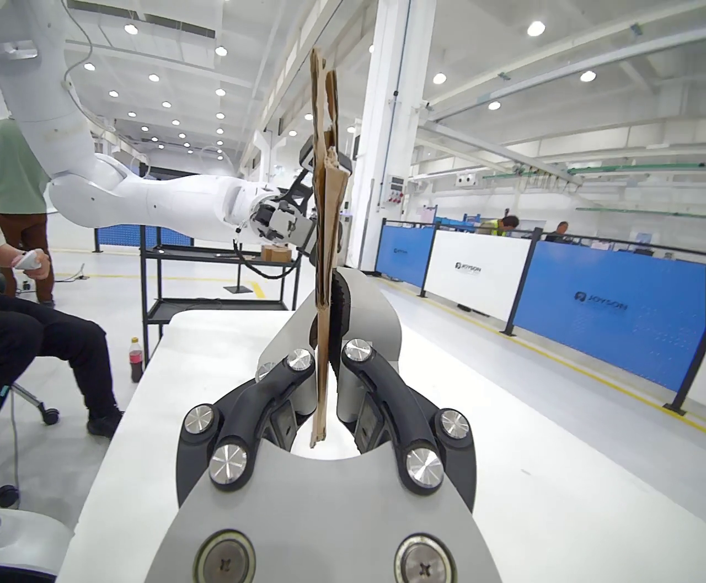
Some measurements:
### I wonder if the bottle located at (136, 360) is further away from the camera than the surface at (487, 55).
no

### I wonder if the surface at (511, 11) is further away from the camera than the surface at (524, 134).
no

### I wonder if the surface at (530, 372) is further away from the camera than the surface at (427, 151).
no

